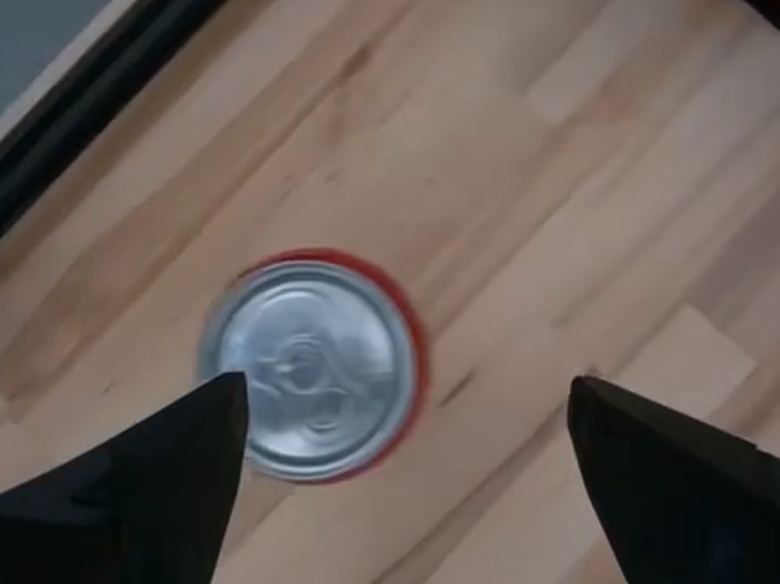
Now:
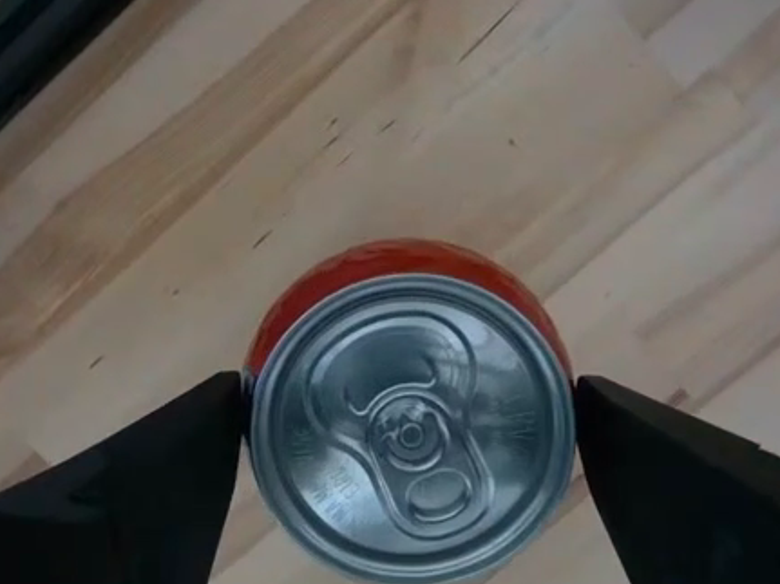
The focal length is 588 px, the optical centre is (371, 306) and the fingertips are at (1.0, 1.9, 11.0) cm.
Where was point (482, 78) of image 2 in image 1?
[400, 135]
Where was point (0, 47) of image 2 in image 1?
[29, 147]
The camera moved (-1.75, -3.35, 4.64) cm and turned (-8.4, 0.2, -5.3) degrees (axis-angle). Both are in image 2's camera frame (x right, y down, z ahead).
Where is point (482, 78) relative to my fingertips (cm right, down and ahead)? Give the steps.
Match in image 1: (400, 135)
Lens distortion: small
Without the rotation = (400, 135) rotated by (8.4, -0.2, 5.3) degrees = (420, 40)
Disparity in x = 420 - 482 = -62 px
Pixels from centre = 420 - 371 = 49 px
Depth = (focal length * move right - pixels from centre * move ahead) / disparity = (588 * (-1.75) - 49 * 4.64) / (-62) = (-1029 - 227.36) / (-62) = -1256.36 / (-62) = 20.3 cm
Right of the camera = (x - centre x) * depth / focal length = (482 - 371) * 20.3 / 588 = 3.8 cm
Down from the camera = (y - centre y) * depth / focal length = (78 - 306) * 20.3 / 588 = -7.9 cm
Offset = (right, down, depth) - fingertips = (3.8, -7.9, 20.3) - (1.0, 1.9, 11.0) = (2.8, -9.8, 9.3) cm
Between the fingers? no
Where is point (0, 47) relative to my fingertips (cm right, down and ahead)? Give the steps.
Match in image 1: (29, 147)
Lens distortion: small
Without the rotation = (29, 147) rotated by (8.4, -0.2, 5.3) degrees = (28, 16)
Disparity in y = 16 - 47 = -31 px
Pixels from centre = 16 - 306 = -290 px
Depth = (focal length * move down - pixels from centre * move ahead) / disparity = (588 * (-3.35) - (-290) * 4.64) / (-31) = (-1969.8 - (-1345.6)) / (-31) = -624.2 / (-31) = 20.1 cm
Right of the camera: about -12.9 cm
Down from the camera: about -8.9 cm
Offset = (right, down, depth) - fingertips = (-12.9, -8.9, 20.1) - (1.0, 1.9, 11.0) = (-13.9, -10.8, 9.1) cm
Between the fingers? no
